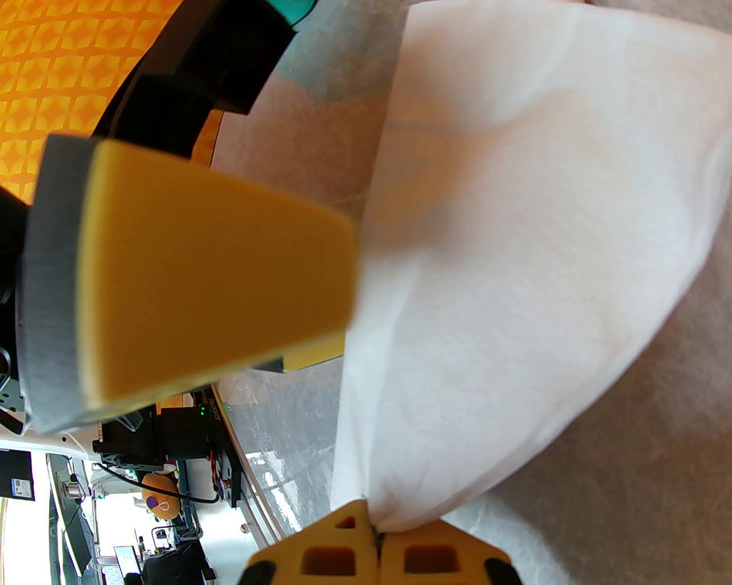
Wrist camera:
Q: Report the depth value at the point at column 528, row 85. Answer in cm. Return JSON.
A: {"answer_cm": 8.8}
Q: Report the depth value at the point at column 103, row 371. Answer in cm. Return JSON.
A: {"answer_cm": 3.2}
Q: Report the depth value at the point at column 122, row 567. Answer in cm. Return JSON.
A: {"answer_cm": 227.4}
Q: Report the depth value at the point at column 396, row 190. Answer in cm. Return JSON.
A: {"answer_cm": 13.5}
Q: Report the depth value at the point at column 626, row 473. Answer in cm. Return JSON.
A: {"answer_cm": 6.8}
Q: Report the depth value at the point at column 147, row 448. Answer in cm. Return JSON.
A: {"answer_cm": 32.9}
